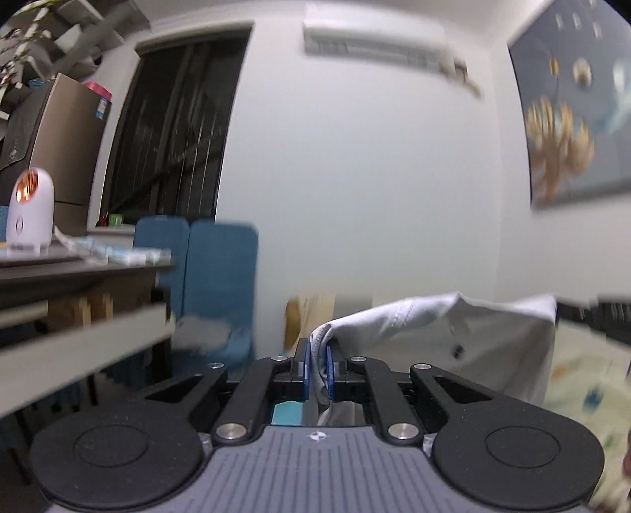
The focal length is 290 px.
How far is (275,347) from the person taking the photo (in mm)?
1483

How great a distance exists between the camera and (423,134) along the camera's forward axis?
141.5 cm

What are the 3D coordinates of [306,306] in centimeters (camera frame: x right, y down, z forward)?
(-5.6, 14.5, 132.3)

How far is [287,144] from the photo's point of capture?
4.700ft

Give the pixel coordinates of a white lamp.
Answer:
(30,213)

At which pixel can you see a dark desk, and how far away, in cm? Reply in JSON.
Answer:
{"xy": [79, 268], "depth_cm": 38.8}

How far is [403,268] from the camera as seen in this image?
4.746ft

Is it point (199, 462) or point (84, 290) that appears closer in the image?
point (199, 462)

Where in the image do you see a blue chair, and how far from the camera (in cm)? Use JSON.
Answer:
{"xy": [213, 268], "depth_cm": 139.8}

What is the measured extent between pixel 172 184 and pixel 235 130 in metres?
0.515

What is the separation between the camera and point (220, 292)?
1.404 metres

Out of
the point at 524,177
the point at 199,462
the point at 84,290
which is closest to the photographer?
the point at 199,462

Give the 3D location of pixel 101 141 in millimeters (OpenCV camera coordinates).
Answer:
(-1475, -907, 1438)

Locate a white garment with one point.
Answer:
(454, 343)

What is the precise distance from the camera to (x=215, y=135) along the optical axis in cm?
149.4

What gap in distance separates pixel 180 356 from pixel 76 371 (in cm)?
62.7

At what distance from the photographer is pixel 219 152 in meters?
1.511

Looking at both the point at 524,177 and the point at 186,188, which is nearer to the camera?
the point at 524,177

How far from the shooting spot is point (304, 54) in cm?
139.5

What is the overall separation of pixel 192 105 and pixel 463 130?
1675 millimetres

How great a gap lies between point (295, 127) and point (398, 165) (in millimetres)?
581
